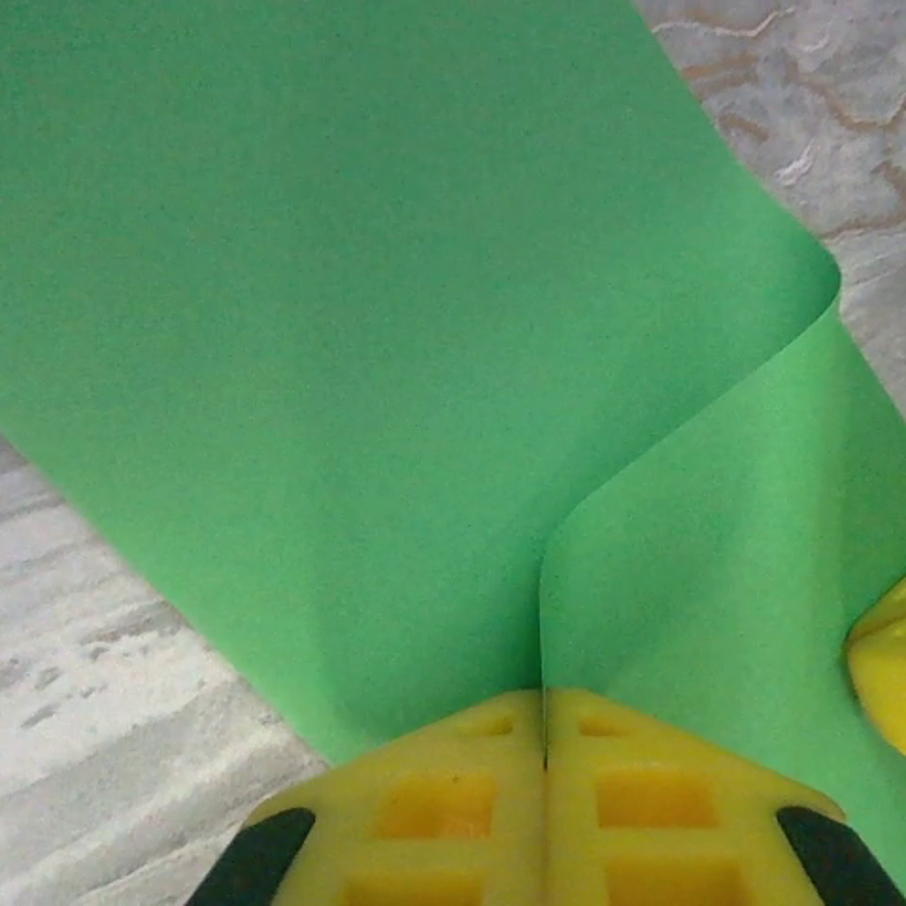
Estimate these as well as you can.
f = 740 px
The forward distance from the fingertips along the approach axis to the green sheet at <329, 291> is 0.021 m.
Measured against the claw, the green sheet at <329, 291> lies left.
